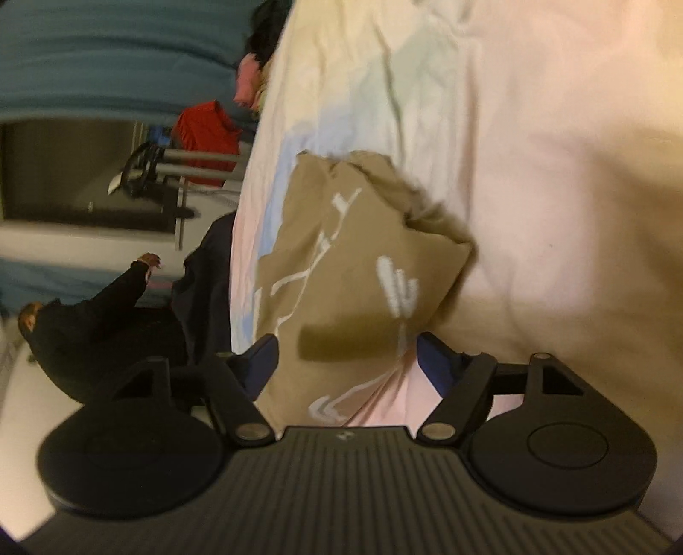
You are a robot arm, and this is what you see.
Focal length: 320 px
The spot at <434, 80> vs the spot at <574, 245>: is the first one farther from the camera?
yes
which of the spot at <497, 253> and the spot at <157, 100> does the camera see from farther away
The spot at <157, 100> is further away.
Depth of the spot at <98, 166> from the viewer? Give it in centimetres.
That's 137.4 cm.
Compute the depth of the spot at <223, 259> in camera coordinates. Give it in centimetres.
Approximately 68.5 cm.
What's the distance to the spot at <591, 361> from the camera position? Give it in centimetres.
Depth: 8.1 cm.
